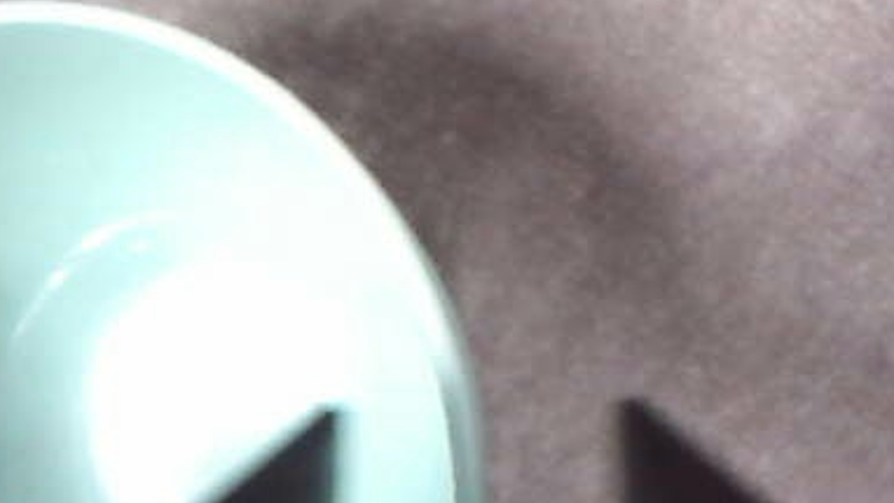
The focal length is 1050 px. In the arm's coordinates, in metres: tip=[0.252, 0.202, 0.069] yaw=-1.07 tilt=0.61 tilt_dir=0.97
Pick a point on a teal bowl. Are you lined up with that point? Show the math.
Teal bowl: pixel (47, 263)
Spot straight below the gripper: (483, 437)
Gap right in the image ≈ -0.081 m
Gap up in the image ≈ 0.024 m
Image right, in the arm's axes = (cos(yaw), sin(yaw)) = (cos(-1.07), sin(-1.07)) = (0.480, -0.877)
Image up, in the arm's axes = (-sin(yaw), cos(yaw)) = (0.877, 0.480)
Move = gap right · image right + gap up · image up = -0.081 · (0.480, -0.877) + 0.024 · (0.877, 0.480) = (-0.018, 0.083) m
Target = tip + move = (0.252, 0.202) + (-0.018, 0.083) = (0.234, 0.285) m
Distance to move = √((-0.018)² + 0.083²) = 0.085 m
Lined up (within 0.02 m)? 0.085 ≥ 0.02, so no
